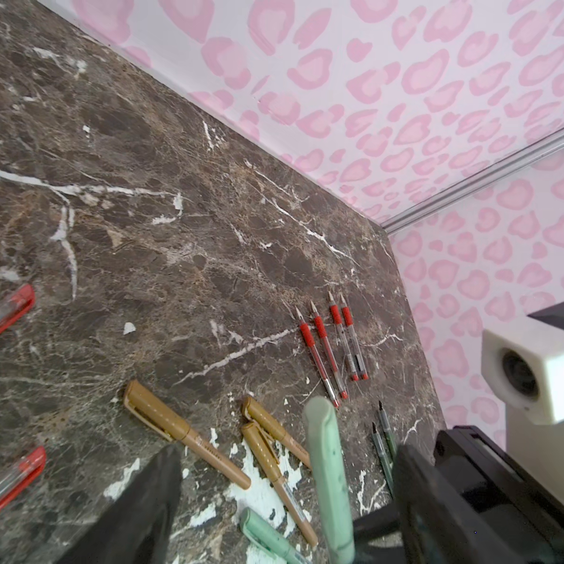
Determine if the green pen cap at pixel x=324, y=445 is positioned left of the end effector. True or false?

false

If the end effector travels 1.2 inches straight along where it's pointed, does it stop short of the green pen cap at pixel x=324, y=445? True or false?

false

